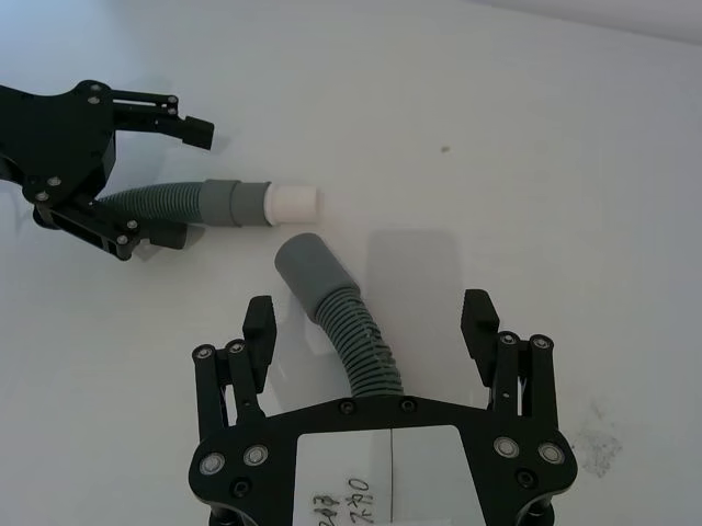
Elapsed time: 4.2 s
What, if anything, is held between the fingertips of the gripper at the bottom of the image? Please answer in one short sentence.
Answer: Nothing is held between its fingertips.
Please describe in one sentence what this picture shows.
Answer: Two black robotic grippers are positioned over a pale, smooth surface on which sections of ribbed hose with smooth end cuffs are lying.
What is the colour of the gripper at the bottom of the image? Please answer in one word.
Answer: Black
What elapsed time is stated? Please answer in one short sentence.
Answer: The stated elapsed time is 4.2 seconds.
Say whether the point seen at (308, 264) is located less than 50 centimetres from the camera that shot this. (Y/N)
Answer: Y
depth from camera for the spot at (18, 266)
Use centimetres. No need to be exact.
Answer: 26 centimetres
